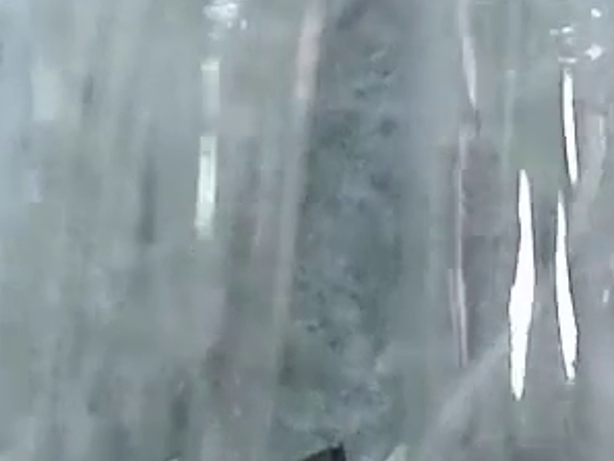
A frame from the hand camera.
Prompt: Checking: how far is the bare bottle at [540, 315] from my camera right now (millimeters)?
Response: 148

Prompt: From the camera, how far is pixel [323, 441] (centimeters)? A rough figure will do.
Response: 16

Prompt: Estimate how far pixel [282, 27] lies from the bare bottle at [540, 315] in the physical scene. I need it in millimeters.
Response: 65

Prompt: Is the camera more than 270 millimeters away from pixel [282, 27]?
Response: no

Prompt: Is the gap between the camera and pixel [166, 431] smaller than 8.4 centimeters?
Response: no

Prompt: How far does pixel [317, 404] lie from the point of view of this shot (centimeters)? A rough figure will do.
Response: 16

